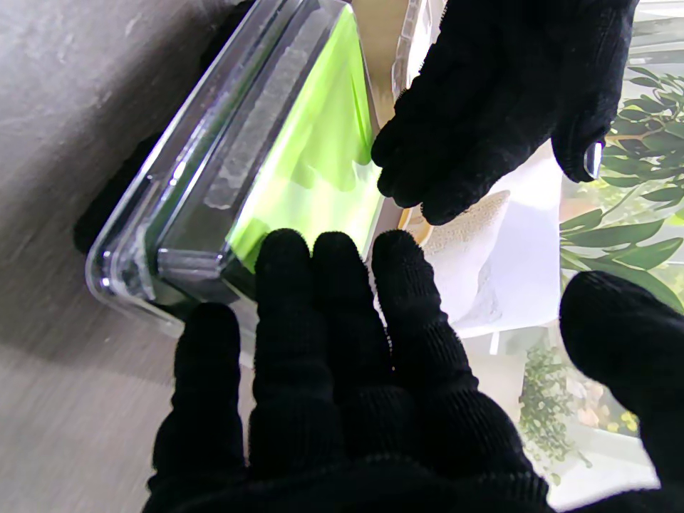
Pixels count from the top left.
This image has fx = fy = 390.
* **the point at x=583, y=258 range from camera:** 16 inches
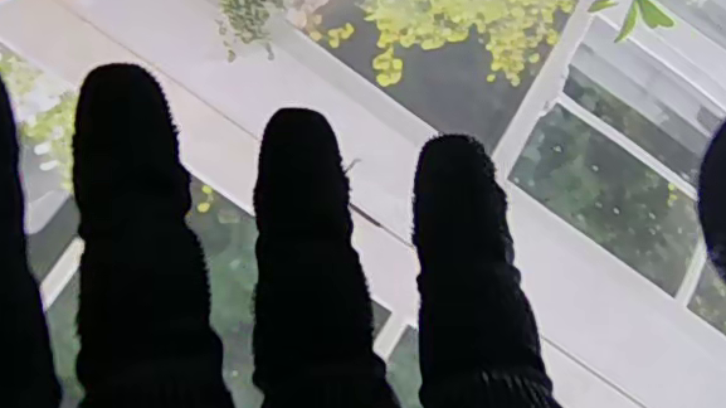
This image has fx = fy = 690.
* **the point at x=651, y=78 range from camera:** 25 inches
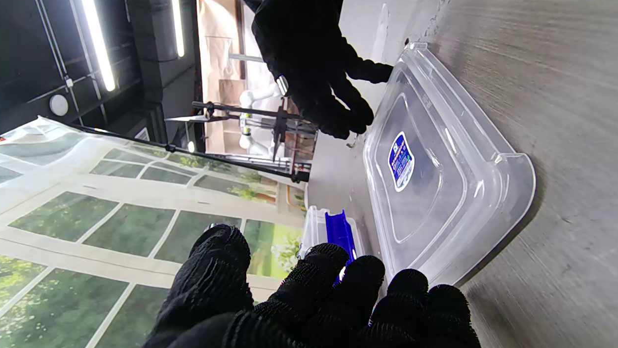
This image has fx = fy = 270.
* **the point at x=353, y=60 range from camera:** 12 inches
